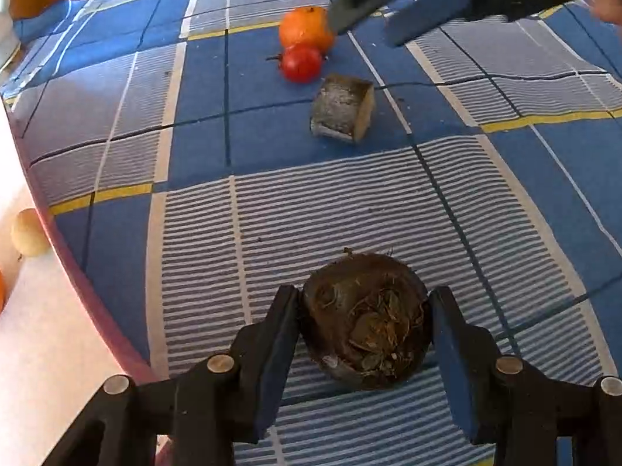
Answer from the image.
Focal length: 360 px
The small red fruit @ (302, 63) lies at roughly 20.3 cm from the camera.
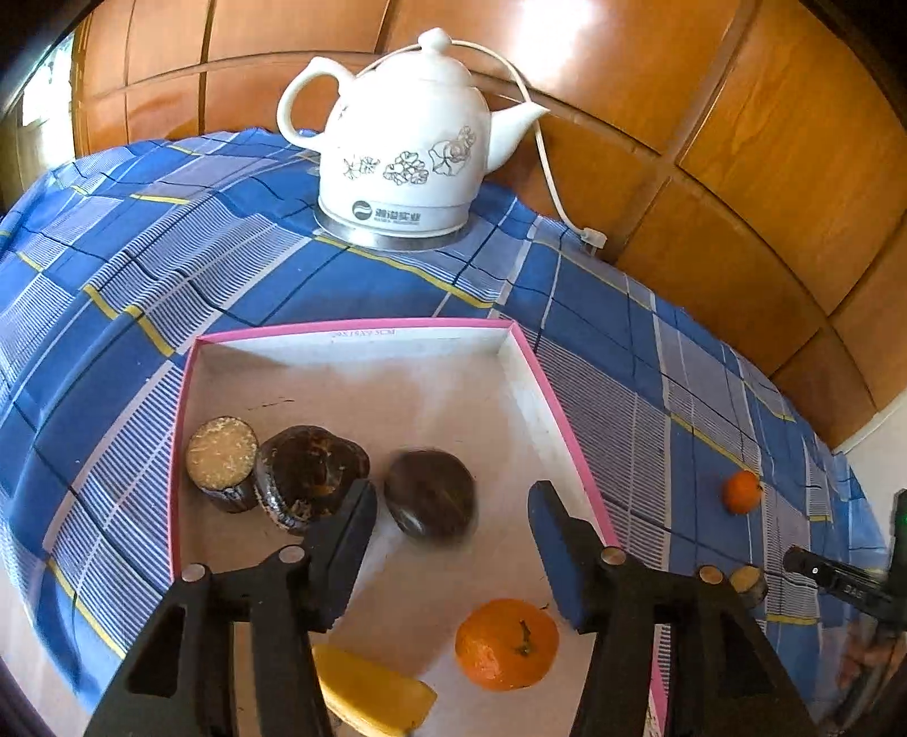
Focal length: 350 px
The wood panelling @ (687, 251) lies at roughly 35.7 cm from the camera.
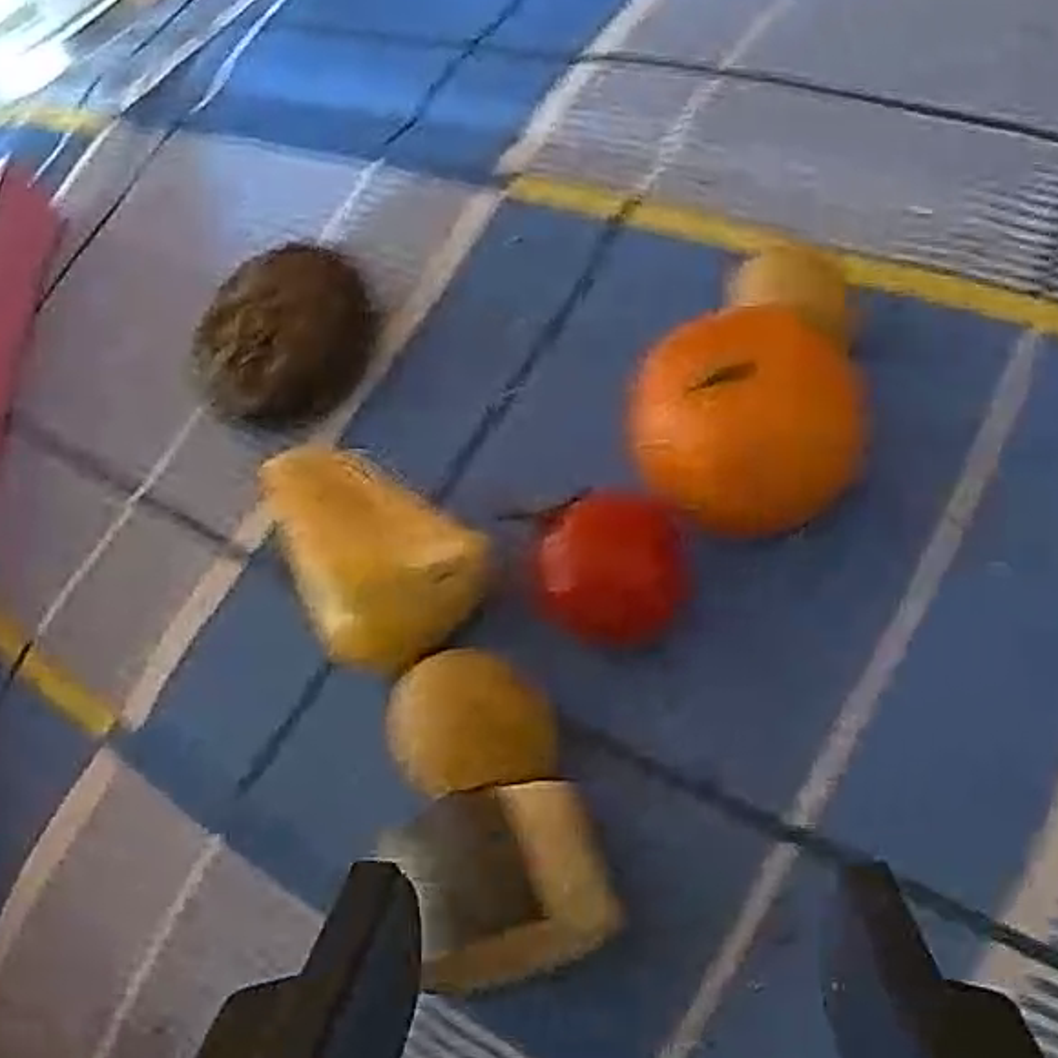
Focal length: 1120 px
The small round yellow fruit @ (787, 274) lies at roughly 20.0 cm from the camera.
